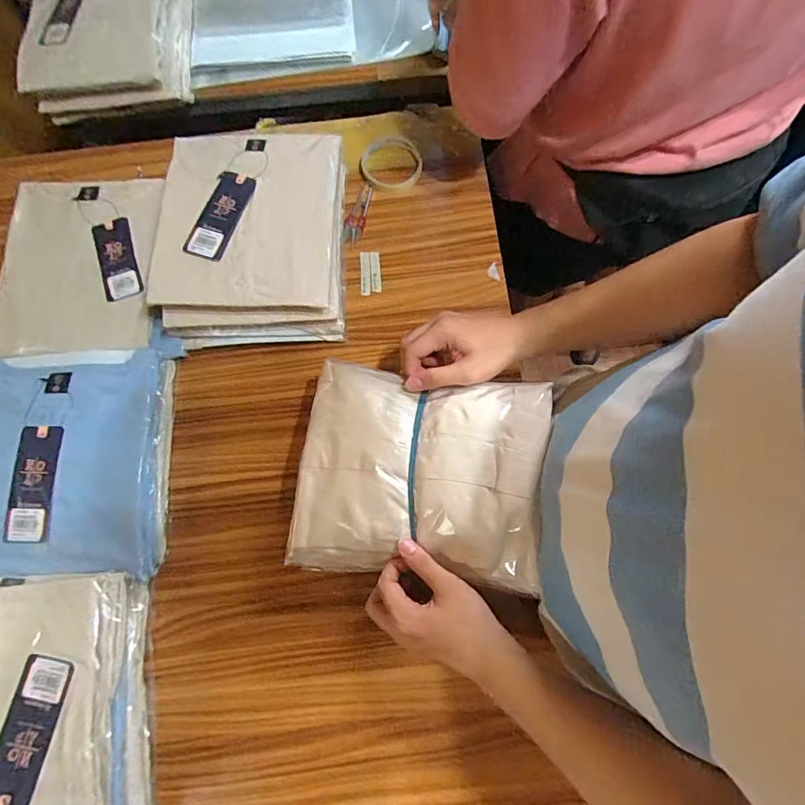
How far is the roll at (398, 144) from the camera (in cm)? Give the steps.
Edge pixels: (359, 163), (423, 163)
True size ≈ 9.1 cm
Size in pixels = 423 - 359 = 64 px
Focal length ≈ 460 px
Distance from the camera = focal length · true size / size in pixels = 460 · 9.1 / 64 = 65.4 cm
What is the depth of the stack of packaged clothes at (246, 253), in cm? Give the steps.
Edge pixels: (246, 132), (246, 344)
True size ≈ 27.1 cm
Size in pixels = 344 - 132 = 212 px
Distance from the camera = focal length · true size / size in pixels = 460 · 27.1 / 212 = 58.8 cm
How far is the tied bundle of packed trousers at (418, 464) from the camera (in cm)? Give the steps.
Edge pixels: (298, 464), (536, 489)
True size ≈ 24.3 cm
Size in pixels = √((536 - 298)² + (489 - 464)²) = 239 px
Distance from the camera = focal length · true size / size in pixels = 460 · 24.3 / 239 = 46.8 cm
